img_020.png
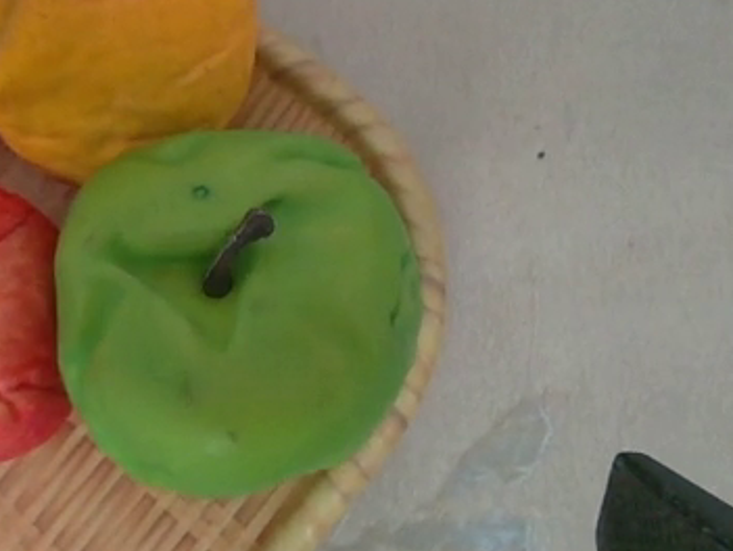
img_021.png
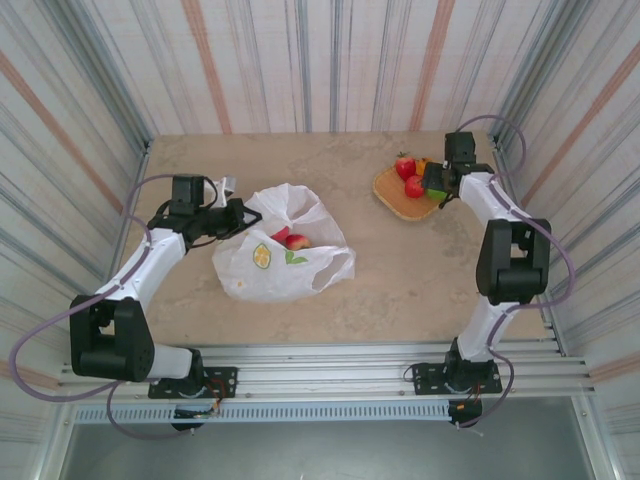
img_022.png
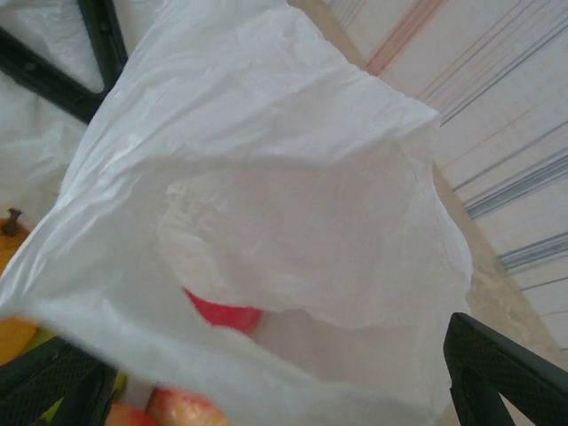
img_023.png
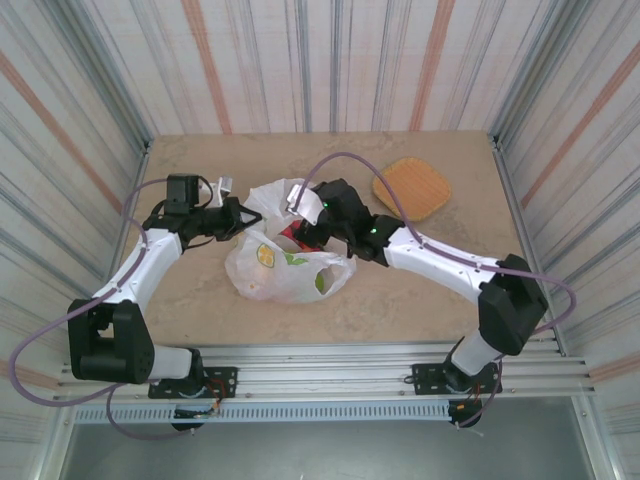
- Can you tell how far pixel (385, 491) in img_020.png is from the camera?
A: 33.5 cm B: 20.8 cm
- B
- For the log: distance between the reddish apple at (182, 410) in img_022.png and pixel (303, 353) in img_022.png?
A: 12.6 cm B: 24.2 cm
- A
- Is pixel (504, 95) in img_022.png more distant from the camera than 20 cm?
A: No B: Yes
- B
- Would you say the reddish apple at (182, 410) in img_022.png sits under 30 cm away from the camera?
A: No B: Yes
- B
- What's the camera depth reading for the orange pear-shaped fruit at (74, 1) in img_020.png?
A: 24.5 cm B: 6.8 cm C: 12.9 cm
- C
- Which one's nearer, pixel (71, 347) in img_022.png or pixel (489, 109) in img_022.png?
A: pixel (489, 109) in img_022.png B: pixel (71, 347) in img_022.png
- B
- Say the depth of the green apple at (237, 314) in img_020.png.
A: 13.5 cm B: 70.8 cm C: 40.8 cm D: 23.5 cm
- A
